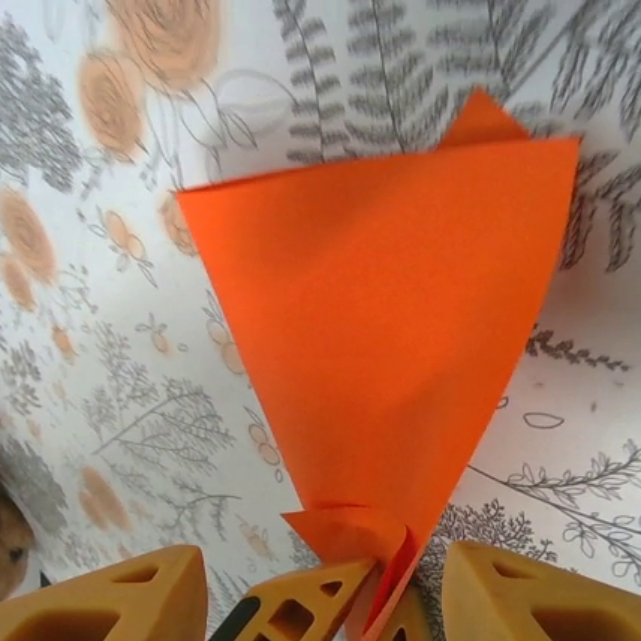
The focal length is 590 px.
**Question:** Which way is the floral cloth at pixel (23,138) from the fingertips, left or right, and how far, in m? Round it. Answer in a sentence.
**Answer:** The left/right gap between the gripper fingers and the floral cloth at pixel (23,138) measures 0.11 m to the left.

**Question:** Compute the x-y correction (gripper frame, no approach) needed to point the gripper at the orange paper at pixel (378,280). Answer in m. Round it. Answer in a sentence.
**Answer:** The in-plane displacement from the gripper axis to the orange paper at pixel (378,280) amounts to 0.01 m to the right and 0.03 m up.

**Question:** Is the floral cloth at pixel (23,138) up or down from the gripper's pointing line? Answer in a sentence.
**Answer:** In the end effector's frame, pointing straight at the floral cloth at pixel (23,138) requires the gripper to move up.

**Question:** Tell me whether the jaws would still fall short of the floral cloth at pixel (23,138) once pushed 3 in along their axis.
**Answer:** Yes

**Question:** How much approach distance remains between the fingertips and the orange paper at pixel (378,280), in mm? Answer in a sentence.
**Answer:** For the fingertips to be even with the orange paper at pixel (378,280), the arm must advance 54 mm.

